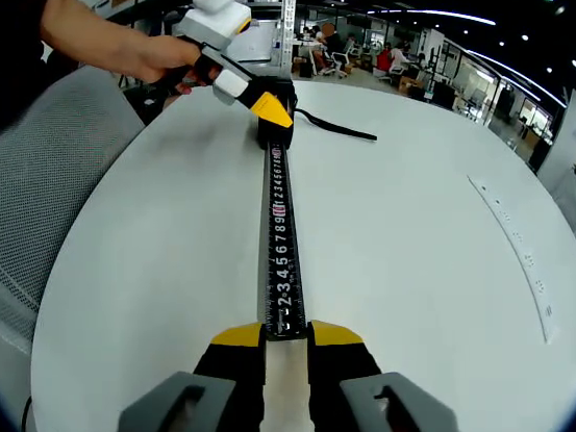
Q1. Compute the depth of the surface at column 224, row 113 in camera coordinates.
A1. 36.1 centimetres

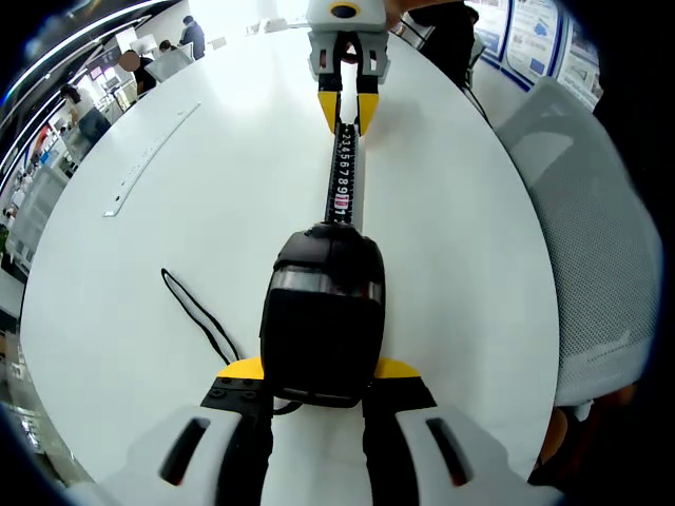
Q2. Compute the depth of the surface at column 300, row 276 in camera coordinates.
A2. 7.6 centimetres

